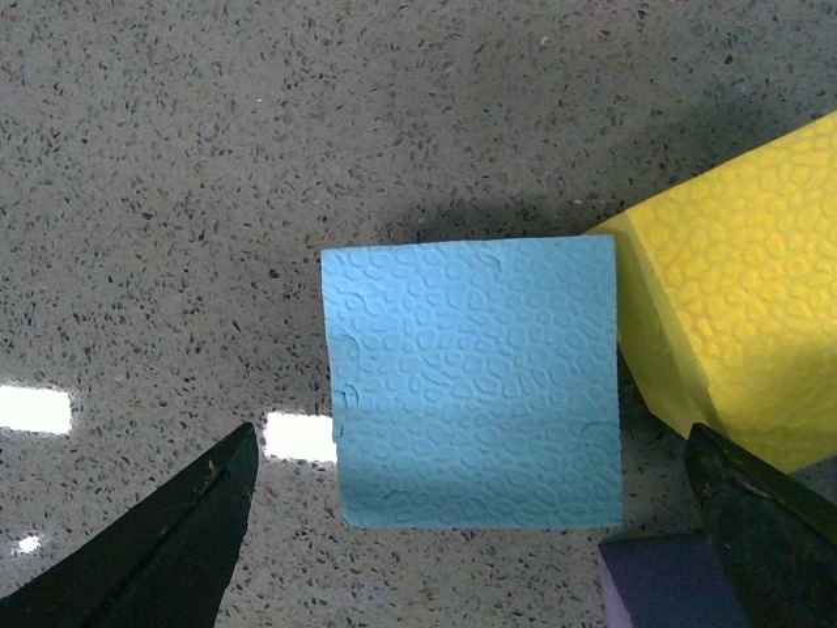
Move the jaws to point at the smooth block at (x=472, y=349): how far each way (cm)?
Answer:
right: 0.2 centimeters and up: 1.4 centimeters
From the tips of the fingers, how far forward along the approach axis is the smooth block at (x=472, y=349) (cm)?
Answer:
1.0 centimeters
